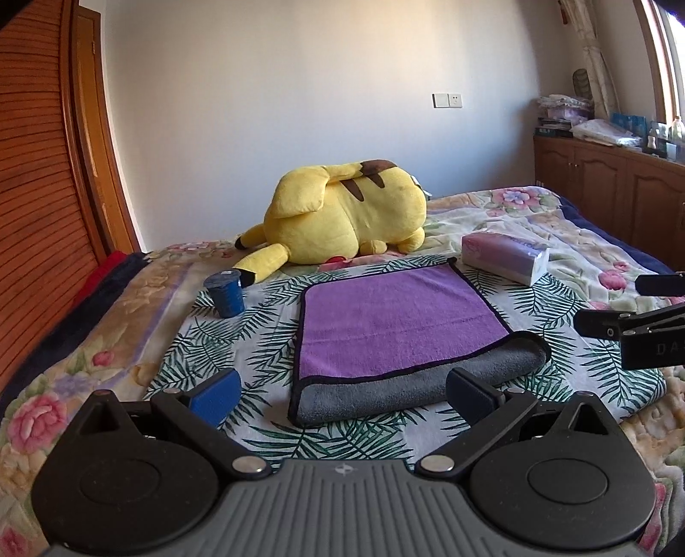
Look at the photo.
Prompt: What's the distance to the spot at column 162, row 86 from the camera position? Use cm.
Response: 121.8 centimetres

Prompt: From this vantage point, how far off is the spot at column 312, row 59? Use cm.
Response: 126.6 centimetres

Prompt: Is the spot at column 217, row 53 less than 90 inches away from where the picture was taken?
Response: yes

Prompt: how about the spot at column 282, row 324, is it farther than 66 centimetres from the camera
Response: no

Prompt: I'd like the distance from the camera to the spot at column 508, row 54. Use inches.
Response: 49.1 inches

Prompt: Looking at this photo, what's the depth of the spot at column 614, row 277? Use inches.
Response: 18.8 inches

